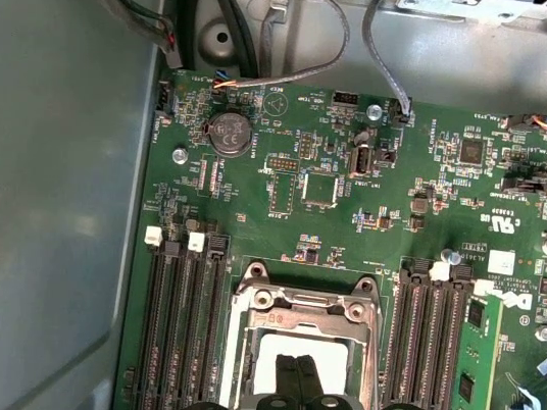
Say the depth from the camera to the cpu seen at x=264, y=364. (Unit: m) approx. 0.195 meters
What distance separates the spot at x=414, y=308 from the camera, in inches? approx. 7.9 inches
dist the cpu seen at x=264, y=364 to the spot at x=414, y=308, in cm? approx. 7.9 centimeters
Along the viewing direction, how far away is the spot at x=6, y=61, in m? approx. 0.098 meters
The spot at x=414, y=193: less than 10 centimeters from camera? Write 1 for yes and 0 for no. 0
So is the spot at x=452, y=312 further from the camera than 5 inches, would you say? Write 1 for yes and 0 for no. 1
